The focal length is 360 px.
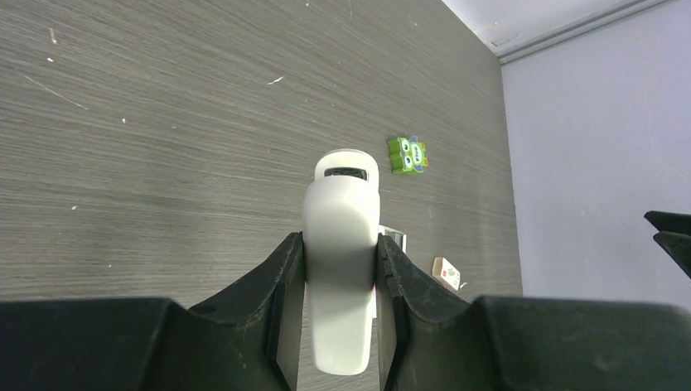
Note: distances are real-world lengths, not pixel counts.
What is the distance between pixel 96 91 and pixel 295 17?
0.235 metres

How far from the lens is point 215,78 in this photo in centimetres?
32.6

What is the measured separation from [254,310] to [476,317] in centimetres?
4.6

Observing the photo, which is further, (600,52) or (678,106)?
(600,52)

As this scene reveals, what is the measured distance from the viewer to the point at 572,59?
32.39 inches

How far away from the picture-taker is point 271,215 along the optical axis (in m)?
0.347

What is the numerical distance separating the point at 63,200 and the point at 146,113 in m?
0.087

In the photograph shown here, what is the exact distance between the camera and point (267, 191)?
0.348 metres

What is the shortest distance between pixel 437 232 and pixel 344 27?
32.9cm

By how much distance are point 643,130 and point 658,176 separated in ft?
0.322

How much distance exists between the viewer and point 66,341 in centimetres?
3.1

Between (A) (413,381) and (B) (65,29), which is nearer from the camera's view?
(A) (413,381)

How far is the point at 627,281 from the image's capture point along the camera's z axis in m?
0.700

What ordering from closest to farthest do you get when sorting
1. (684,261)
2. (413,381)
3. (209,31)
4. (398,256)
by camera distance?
(413,381)
(398,256)
(209,31)
(684,261)

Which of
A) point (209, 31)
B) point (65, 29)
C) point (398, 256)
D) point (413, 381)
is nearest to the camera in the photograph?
point (413, 381)

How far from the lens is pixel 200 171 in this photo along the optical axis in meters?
0.302

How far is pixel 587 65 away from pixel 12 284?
39.65 inches

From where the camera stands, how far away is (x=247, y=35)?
1.175 feet

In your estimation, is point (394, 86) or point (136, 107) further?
point (394, 86)

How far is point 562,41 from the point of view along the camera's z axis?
84.0 cm

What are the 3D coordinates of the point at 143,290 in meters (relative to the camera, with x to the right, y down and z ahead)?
(-0.148, 0.069, 0.258)

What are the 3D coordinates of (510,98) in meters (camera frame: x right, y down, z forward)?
(0.420, -0.247, 0.909)

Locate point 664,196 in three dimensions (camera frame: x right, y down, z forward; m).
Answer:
(0.610, 0.002, 0.679)
